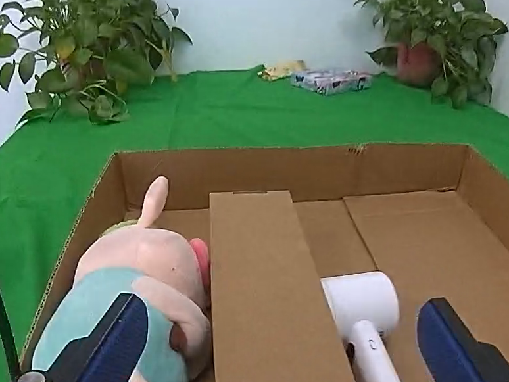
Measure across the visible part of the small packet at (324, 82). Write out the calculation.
Actual size ≈ 21.8 cm
Endpoints: (290, 82), (370, 82)
Size in pixels = 370 - 290 = 80 px
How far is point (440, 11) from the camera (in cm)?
97.2
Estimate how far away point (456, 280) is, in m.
0.39
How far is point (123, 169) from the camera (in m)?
0.46
